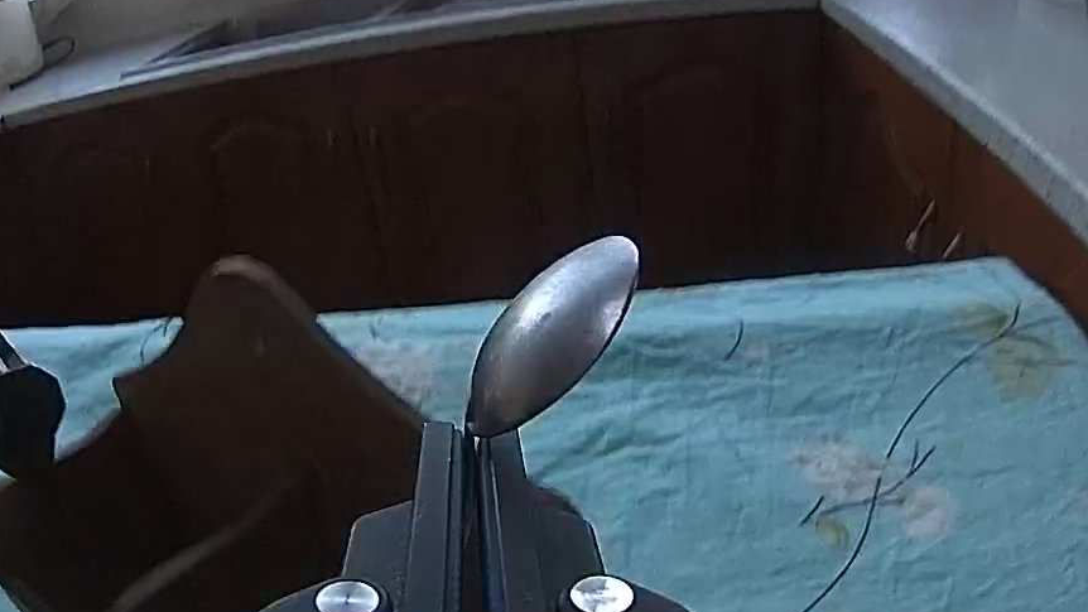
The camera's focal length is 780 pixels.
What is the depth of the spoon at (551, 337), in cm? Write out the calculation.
Actual span ~ 1.5 cm
Endpoints: (512, 302), (588, 371)
Span in the image = sqrt((588 - 512)**2 + (371 - 302)**2) = 103 px
Depth = focal length * actual span / span in the image = 780 * 1.5 / 103 = 11.4 cm
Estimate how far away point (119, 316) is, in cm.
142.5
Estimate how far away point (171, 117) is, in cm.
121.8
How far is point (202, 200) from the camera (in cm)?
128.0
